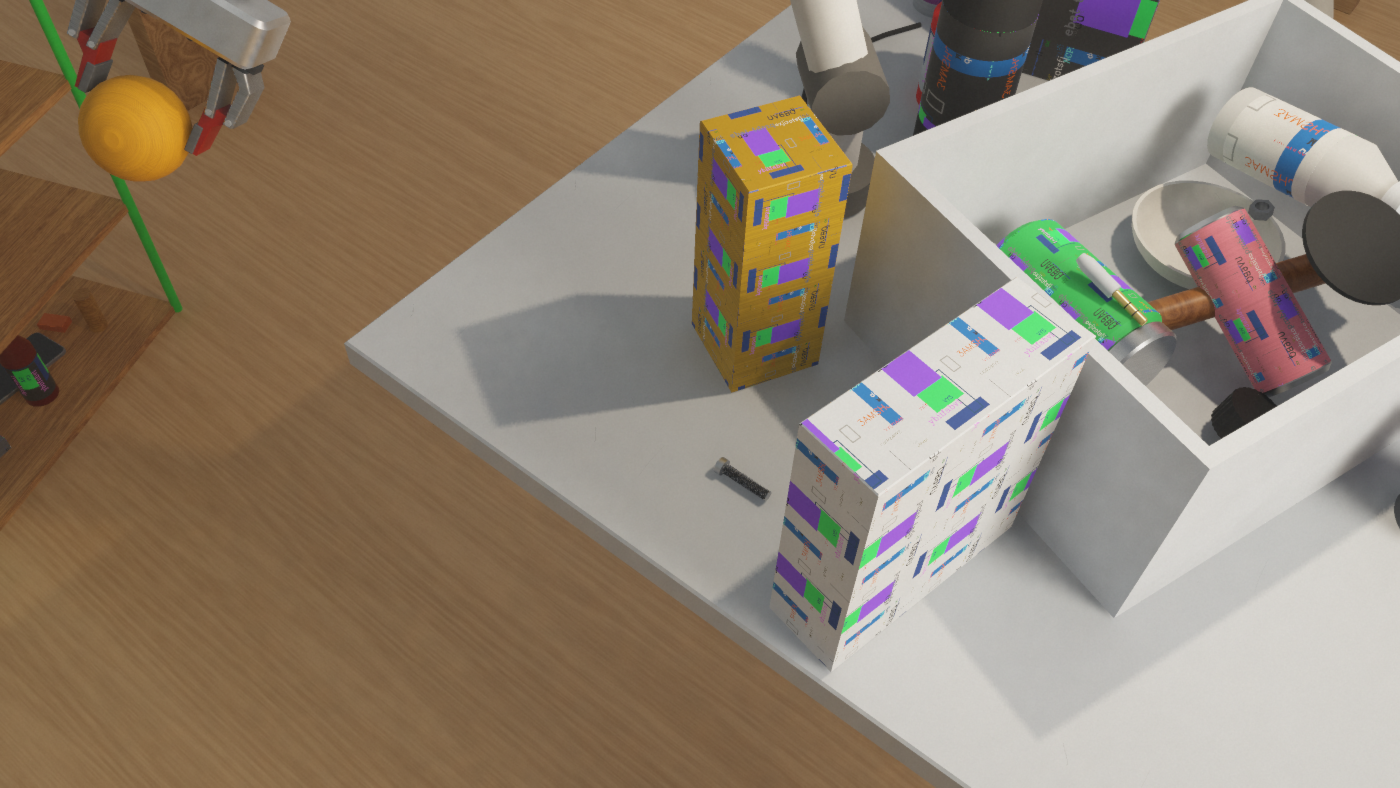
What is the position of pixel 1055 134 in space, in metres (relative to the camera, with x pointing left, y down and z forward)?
(-0.264, -0.193, 0.884)

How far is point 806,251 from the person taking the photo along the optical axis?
792mm

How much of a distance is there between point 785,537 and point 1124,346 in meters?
0.297

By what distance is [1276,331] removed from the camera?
83.6 centimetres

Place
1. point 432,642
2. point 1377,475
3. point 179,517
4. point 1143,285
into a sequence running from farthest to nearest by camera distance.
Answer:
point 179,517
point 432,642
point 1143,285
point 1377,475

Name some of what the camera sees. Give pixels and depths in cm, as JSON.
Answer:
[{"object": "bolt", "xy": [741, 478], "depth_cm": 82.2}, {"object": "coaster", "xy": [1355, 246], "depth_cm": 80.8}]

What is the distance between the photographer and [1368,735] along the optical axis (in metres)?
0.730

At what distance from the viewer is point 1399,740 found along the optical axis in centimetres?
72.9

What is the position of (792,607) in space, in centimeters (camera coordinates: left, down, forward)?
(-5.8, 13.3, 74.1)

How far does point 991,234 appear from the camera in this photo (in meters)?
0.937

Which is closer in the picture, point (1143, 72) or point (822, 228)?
point (822, 228)

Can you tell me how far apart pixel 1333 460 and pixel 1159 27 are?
219.0 cm

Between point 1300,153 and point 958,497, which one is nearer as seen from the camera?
point 958,497

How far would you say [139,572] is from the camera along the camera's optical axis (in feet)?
5.776

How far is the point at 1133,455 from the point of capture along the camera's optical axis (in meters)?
0.692

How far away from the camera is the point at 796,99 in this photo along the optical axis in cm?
78.4

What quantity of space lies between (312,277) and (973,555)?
5.378 ft

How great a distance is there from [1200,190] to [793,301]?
0.402 metres
